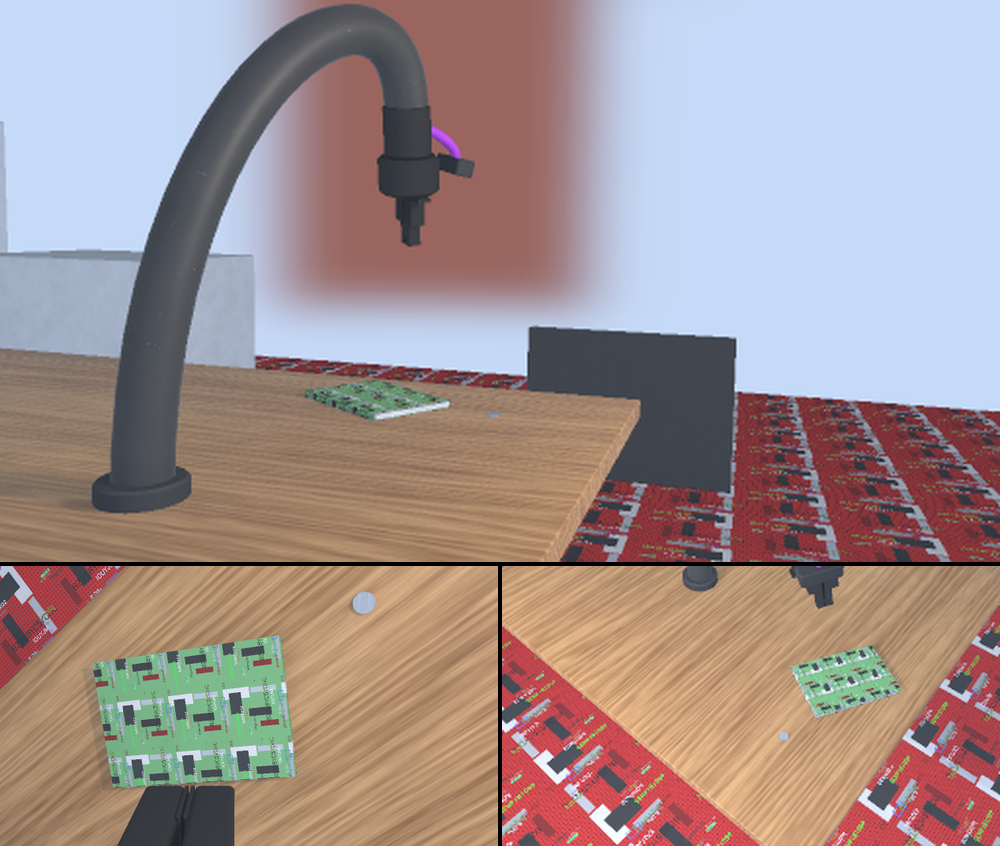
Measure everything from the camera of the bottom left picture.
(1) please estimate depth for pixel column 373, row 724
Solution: Depth: 13.0 in.
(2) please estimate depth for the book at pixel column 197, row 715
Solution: Depth: 13.9 in.
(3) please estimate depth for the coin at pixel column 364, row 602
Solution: Depth: 12.5 in.
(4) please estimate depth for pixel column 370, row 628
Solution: Depth: 12.6 in.
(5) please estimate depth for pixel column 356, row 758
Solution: Depth: 13.3 in.
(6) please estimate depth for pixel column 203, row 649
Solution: Depth: 13.5 in.
